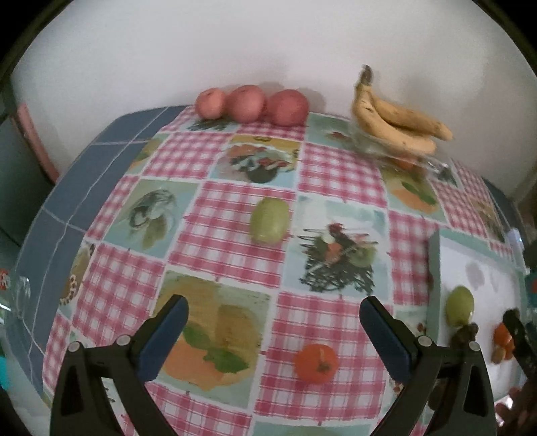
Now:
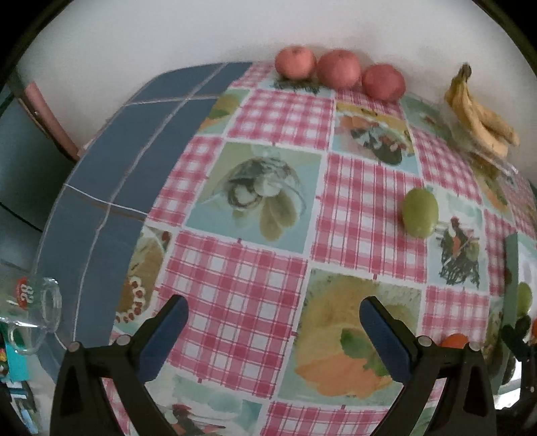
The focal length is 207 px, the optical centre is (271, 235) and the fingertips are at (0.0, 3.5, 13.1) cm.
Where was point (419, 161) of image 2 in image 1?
[297, 175]
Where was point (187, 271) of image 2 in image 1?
[99, 270]
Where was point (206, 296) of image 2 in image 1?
[106, 287]
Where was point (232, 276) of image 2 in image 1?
[121, 274]
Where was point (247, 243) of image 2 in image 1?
[132, 252]
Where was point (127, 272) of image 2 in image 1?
[70, 271]
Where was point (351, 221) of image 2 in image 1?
[206, 234]
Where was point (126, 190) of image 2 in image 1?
[77, 215]
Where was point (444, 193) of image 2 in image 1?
[322, 200]
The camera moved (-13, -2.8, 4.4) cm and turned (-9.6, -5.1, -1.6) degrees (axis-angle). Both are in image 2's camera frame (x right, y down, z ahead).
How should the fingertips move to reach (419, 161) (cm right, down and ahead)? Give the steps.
Same point in image 1: (297, 175)
Lens distortion: too large to triangulate
Estimated depth ~ 20.7 cm
Right of the camera ~ 19.3 cm
Down from the camera ~ -9.7 cm
Offset = (right, down, depth) - fingertips = (19.3, -9.7, 20.7) - (0.0, 3.5, 13.1) = (19.3, -13.2, 7.6) cm
Between the fingers? no
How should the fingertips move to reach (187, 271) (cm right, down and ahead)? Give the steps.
Same point in image 1: (99, 270)
Lens distortion: too large to triangulate
Estimated depth ~ 17.5 cm
Right of the camera ~ -7.7 cm
Down from the camera ~ 3.2 cm
Offset = (right, down, depth) - fingertips = (-7.7, 3.2, 17.5) - (0.0, 3.5, 13.1) = (-7.7, -0.3, 4.4) cm
Between the fingers? no
